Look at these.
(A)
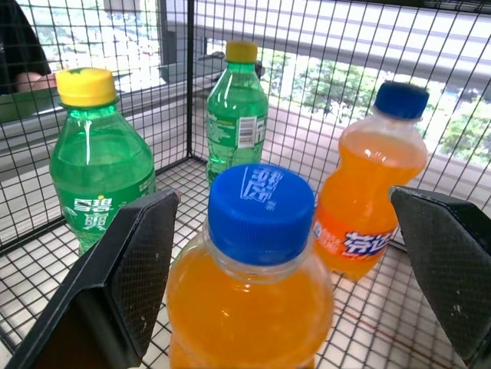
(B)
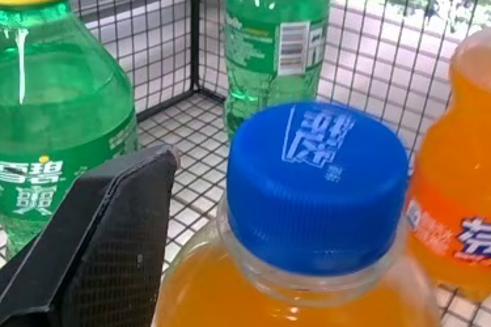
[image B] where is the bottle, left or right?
left
